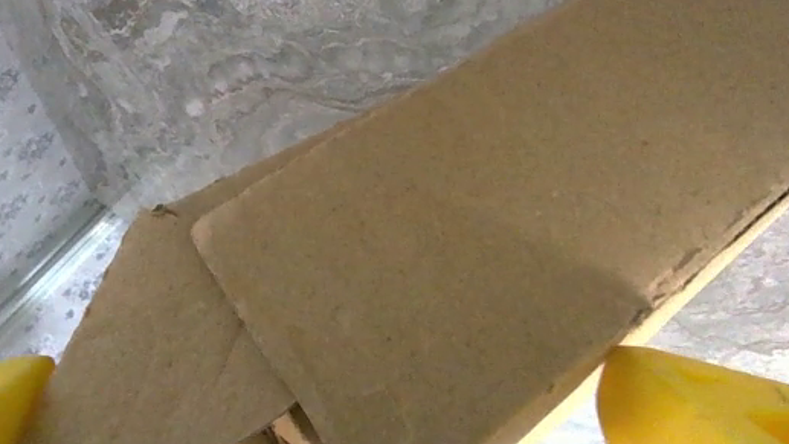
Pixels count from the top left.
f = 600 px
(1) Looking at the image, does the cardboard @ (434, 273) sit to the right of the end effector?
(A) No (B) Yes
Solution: B
